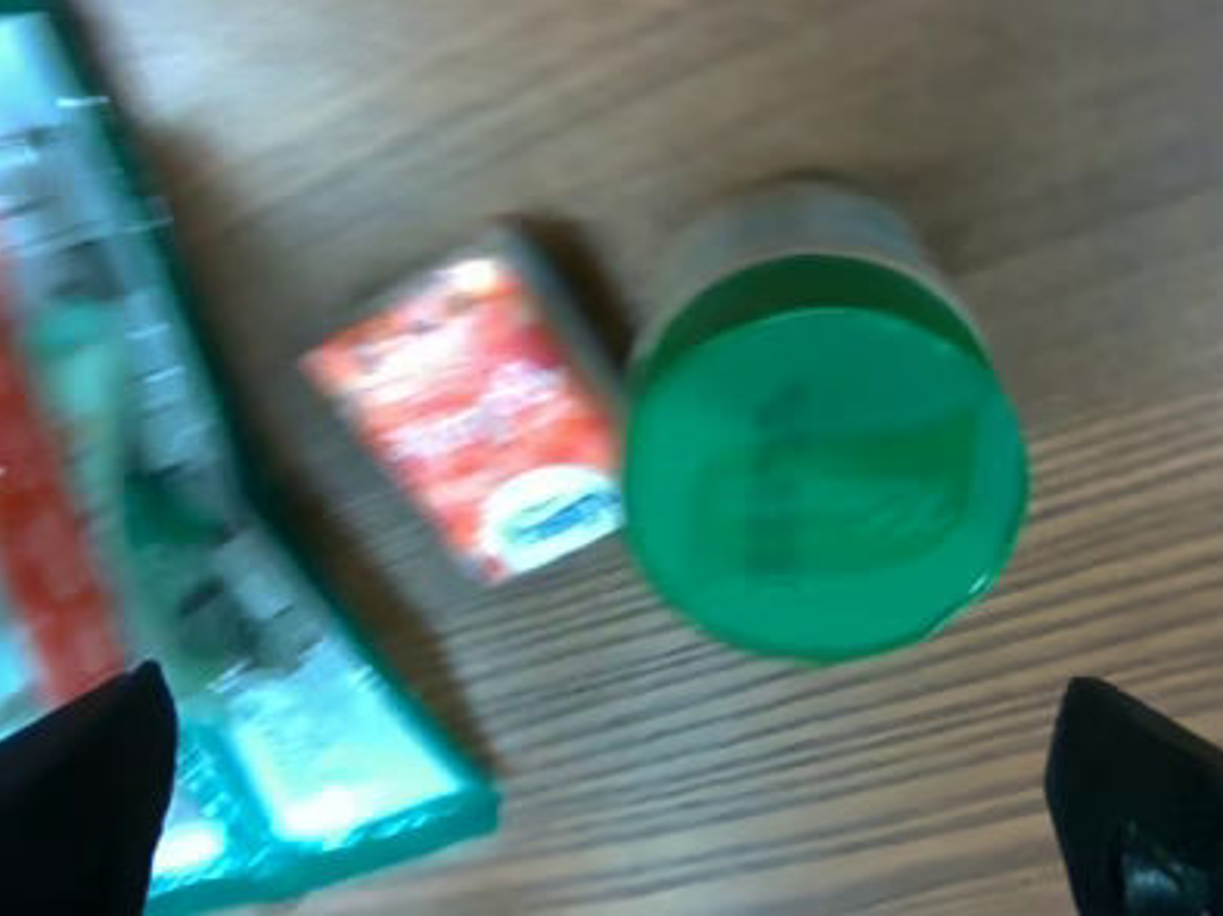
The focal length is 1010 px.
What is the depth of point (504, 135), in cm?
22.9
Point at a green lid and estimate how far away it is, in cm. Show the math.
Position in the image: (824, 433)
Edge pixels: (827, 259), (827, 659)
Size in pixels = 659 - 259 = 400 px
True size ≈ 6.7 cm
Distance from the camera = focal length * true size / size in pixels = 1010 * 6.7 / 400 = 16.9 cm
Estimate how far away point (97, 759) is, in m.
0.081
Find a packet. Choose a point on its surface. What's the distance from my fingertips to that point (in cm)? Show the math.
Where the fingertips would meet: pixel (608, 725), depth ≈ 9.5 cm
Packet: pixel (467, 377), depth ≈ 22.2 cm
Forward = object depth - fingertip depth = 22.2 - 9.5 = 12.7 cm
Right of the fingertips ≈ -3.1 cm
Down from the fingertips ≈ -3.0 cm
Straight-line distance = sqrt(forward^2 + right^2 + down^2) = sqrt(12.7^2 + (-3.1)^2 + (-3.0)^2) = 13.4 cm
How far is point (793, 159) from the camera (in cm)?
22.3
